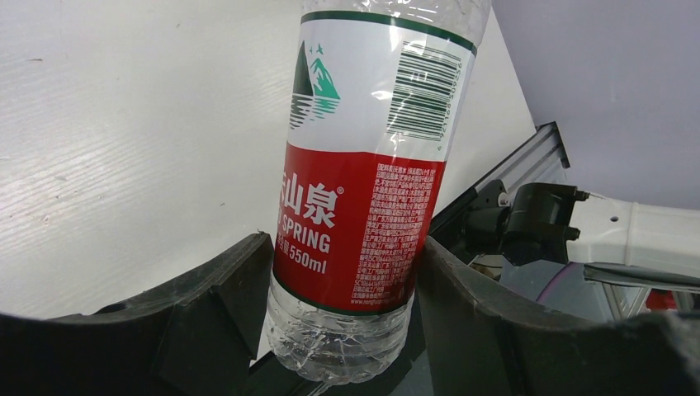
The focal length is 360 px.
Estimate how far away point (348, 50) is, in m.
0.10
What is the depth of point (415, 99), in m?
0.10
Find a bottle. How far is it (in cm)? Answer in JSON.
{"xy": [387, 49], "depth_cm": 9.7}
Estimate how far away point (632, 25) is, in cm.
51.5
